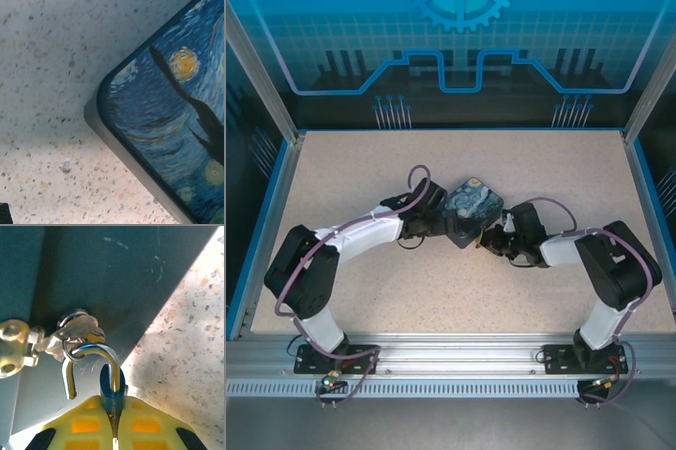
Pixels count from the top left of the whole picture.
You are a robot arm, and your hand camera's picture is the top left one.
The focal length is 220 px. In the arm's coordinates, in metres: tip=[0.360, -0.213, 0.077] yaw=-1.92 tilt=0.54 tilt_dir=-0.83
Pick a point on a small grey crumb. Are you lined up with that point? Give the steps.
Small grey crumb: at (66, 165)
Where the gripper would land: (93, 183)
Error right in the image ~ -0.018 m
Error up in the image ~ 0.014 m
Image right, in the arm's axes = (cos(yaw), sin(yaw)) = (cos(-1.92), sin(-1.92)) = (-0.342, -0.940)
Image up, in the arm's axes = (-sin(yaw), cos(yaw)) = (0.940, -0.342)
Move = error right * image right + error up * image up = -0.018 * (-0.342, -0.940) + 0.014 * (0.940, -0.342) = (0.019, 0.012) m
New position = tip + move = (0.360, -0.213) + (0.019, 0.012) = (0.379, -0.201) m
Distance to move = sqrt(0.019**2 + 0.012**2) = 0.022 m
Lined up (within 0.02 m)? 0.022 >= 0.02, so no
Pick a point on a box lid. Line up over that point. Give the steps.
Box lid: at (204, 112)
Where the gripper would land: (93, 183)
Error right in the image ~ 0.036 m
Error up in the image ~ 0.044 m
Image right, in the arm's axes = (cos(yaw), sin(yaw)) = (cos(-1.92), sin(-1.92)) = (-0.342, -0.940)
Image up, in the arm's axes = (-sin(yaw), cos(yaw)) = (0.940, -0.342)
Move = error right * image right + error up * image up = 0.036 * (-0.342, -0.940) + 0.044 * (0.940, -0.342) = (0.029, -0.049) m
New position = tip + move = (0.360, -0.213) + (0.029, -0.049) = (0.389, -0.262) m
Distance to move = sqrt(0.029**2 + (-0.049)**2) = 0.057 m
Lined up to begin with (within 0.02 m)? 0.057 >= 0.02, so no
